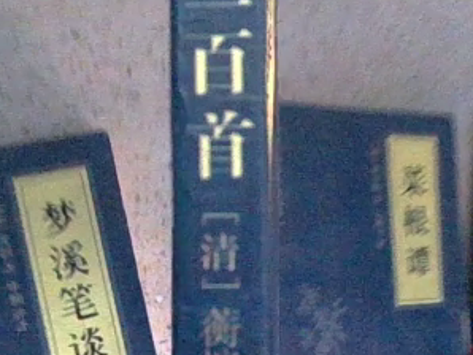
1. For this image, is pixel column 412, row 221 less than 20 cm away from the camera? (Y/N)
N.
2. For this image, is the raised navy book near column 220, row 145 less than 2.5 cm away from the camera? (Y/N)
N.
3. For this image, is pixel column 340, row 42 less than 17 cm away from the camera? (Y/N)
N.
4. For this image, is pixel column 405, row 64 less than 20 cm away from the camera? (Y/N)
N.
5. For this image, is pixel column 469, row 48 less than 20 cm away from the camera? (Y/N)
N.
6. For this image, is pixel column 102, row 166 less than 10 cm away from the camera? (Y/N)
N.
